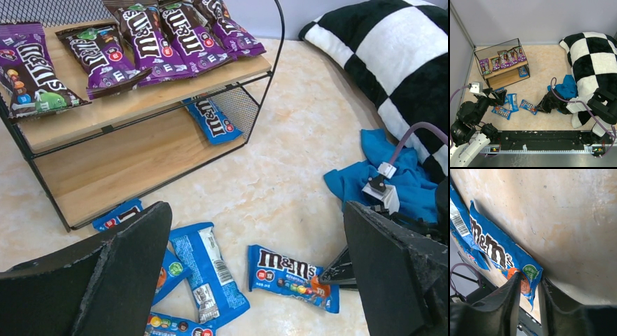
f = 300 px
Distance from the claw tips to the blue cloth at column 403, row 175 is estimated at 443 mm.
